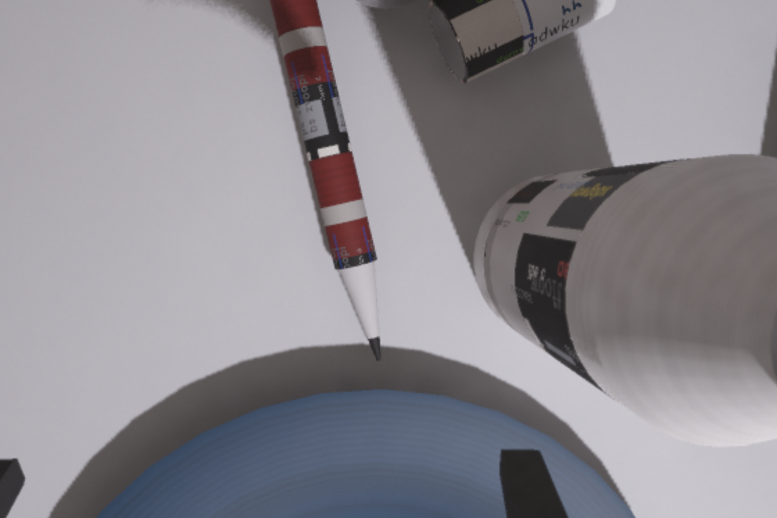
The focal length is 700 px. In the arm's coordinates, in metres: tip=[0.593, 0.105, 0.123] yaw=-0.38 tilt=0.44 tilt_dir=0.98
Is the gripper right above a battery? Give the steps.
Battery: at (522, 6)
Going straight down, the gripper lands at: (288, 350)
Error right in the image ~ 0.071 m
Error up in the image ~ 0.103 m
Image right, in the arm's axes = (cos(yaw), sin(yaw)) = (cos(-0.38), sin(-0.38)) = (0.929, -0.371)
Image up, in the arm's axes = (-sin(yaw), cos(yaw)) = (0.371, 0.929)
Move = error right * image right + error up * image up = 0.071 * (0.929, -0.371) + 0.103 * (0.371, 0.929) = (0.104, 0.069) m
Goal = tip + move = (0.593, 0.105) + (0.104, 0.069) = (0.697, 0.174) m
Distance to move = sqrt(0.104**2 + 0.069**2) = 0.125 m
Lined up (within 0.02 m)? 0.125 >= 0.02, so no
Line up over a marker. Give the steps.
Marker: at (322, 125)
Going straight down, the gripper lands at: (288, 350)
Error right in the image ~ 0.014 m
Error up in the image ~ 0.071 m
Image right, in the arm's axes = (cos(yaw), sin(yaw)) = (cos(-0.38), sin(-0.38)) = (0.929, -0.371)
Image up, in the arm's axes = (-sin(yaw), cos(yaw)) = (0.371, 0.929)
Move = error right * image right + error up * image up = 0.014 * (0.929, -0.371) + 0.071 * (0.371, 0.929) = (0.039, 0.061) m
Goal = tip + move = (0.593, 0.105) + (0.039, 0.061) = (0.632, 0.166) m
Distance to move = sqrt(0.039**2 + 0.061**2) = 0.072 m
Lined up already (within 0.02 m)? 0.072 >= 0.02, so no
